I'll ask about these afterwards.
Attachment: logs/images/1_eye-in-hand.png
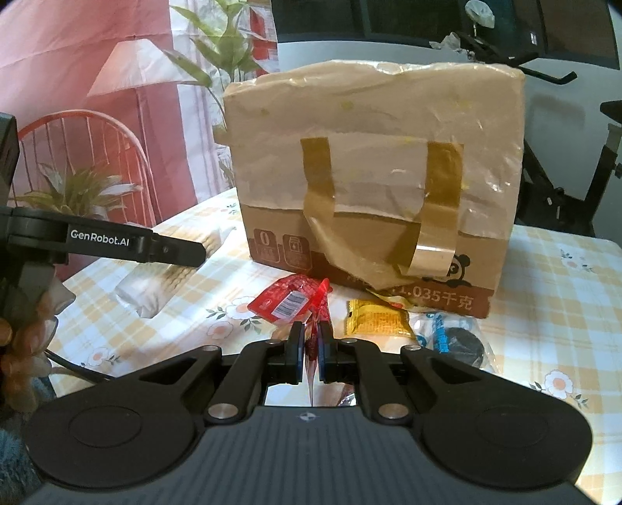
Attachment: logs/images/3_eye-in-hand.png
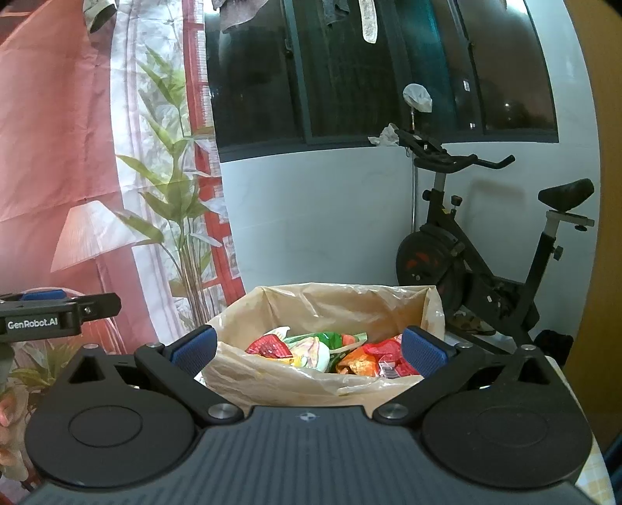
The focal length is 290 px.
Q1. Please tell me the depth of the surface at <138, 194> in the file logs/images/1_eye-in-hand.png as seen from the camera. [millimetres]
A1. 537mm.

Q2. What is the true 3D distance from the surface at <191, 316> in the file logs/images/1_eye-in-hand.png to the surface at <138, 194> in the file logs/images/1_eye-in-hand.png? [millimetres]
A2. 401mm.

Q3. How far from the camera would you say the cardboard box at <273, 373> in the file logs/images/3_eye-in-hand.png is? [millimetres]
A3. 271mm.

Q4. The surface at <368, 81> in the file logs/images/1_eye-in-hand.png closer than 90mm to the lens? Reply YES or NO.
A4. NO.

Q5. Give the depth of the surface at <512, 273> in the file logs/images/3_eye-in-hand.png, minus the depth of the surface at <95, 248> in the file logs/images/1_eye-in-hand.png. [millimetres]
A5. 1028mm.

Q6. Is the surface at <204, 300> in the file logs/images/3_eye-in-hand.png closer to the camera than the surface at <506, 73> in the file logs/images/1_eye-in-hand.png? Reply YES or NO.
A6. NO.

